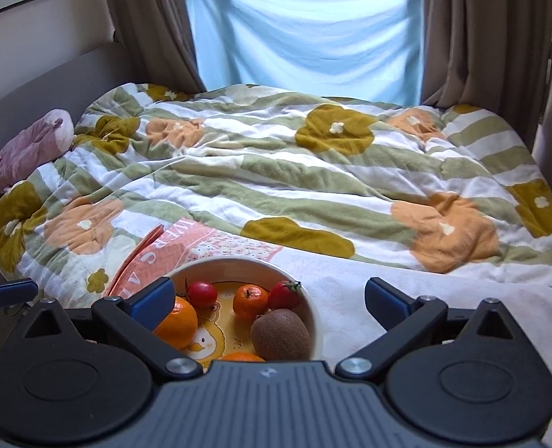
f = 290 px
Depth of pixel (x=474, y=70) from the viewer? 80.4 cm
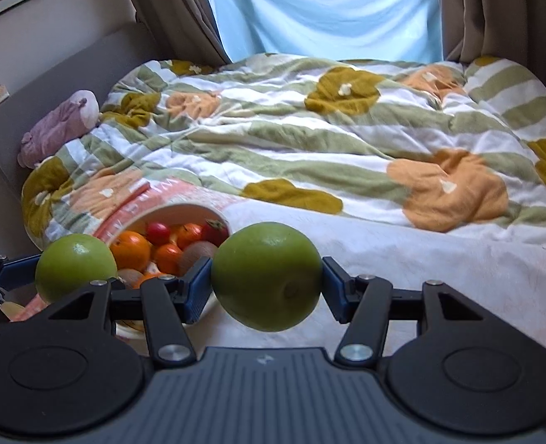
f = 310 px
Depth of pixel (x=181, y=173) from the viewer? 88.7 cm
